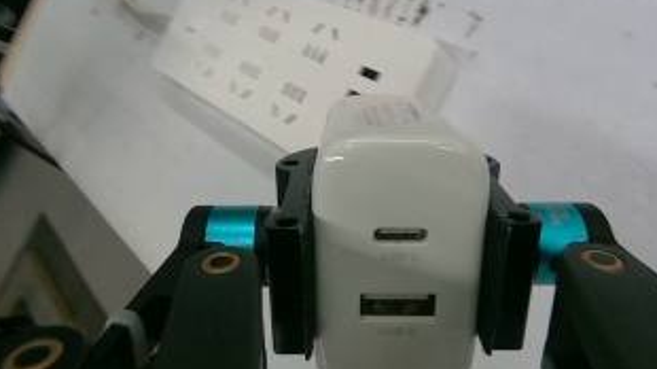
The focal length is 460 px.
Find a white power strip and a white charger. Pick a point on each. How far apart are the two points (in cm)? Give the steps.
White power strip: at (263, 47), depth ≈ 28.5 cm
White charger: at (401, 179), depth ≈ 8.0 cm
Offset in the image plane ≈ 9.1 cm
Depth offset = 28.5 - 8.0 = 20.5 cm
Distance = √(offset in the image plane² + depth offset²) = √(9.1² + 20.5²) = 22.4 cm
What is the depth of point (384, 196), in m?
0.081
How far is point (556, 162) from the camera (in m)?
0.208
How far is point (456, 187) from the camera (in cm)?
8.0
